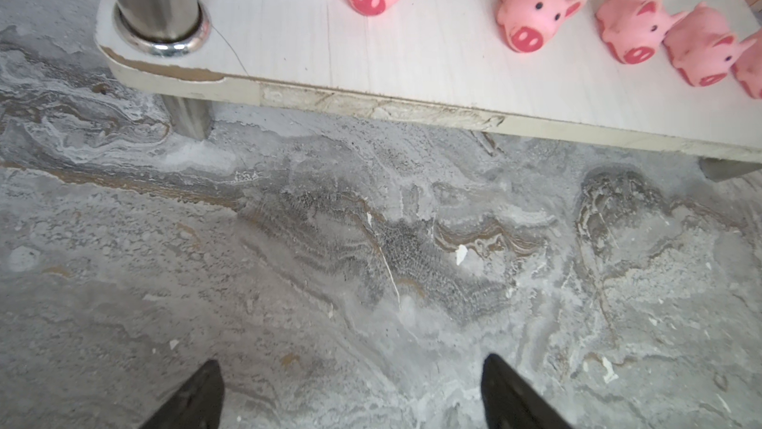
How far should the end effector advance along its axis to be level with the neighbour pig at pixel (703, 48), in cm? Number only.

15.5

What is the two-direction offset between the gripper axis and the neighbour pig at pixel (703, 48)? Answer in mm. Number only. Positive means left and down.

[-222, -72]

